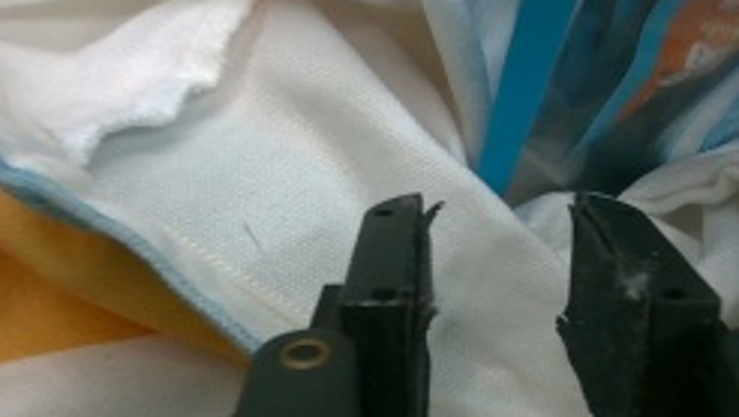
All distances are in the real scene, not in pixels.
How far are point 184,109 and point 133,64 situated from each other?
2.1 centimetres

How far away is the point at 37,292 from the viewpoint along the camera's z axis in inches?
5.61

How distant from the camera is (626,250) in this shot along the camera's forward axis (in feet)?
0.266

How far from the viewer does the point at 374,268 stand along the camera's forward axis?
8.1cm

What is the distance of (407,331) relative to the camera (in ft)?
0.245

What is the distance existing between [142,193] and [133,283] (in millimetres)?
25

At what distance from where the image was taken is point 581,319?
3.59 inches

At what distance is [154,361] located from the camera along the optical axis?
0.135 meters

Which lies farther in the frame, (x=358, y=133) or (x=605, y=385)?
(x=358, y=133)

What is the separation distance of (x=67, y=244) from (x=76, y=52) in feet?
0.222

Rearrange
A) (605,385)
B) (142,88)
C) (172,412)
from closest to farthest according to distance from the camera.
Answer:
(605,385), (172,412), (142,88)

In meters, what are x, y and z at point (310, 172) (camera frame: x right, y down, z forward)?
(-0.013, -0.008, 0.152)

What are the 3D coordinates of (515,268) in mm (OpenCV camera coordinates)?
(28, 12, 124)

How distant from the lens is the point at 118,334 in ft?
0.434

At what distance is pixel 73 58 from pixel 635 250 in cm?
15.8

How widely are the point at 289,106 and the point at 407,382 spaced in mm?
101

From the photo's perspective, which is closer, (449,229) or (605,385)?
(605,385)

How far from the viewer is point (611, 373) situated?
8.0cm

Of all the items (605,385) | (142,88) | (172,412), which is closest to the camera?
(605,385)

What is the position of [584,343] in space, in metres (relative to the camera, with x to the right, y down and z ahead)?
(0.031, 0.019, 0.090)

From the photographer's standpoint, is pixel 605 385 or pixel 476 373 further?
pixel 476 373

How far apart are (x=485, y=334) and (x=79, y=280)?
8.0 cm

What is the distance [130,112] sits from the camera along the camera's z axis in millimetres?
163
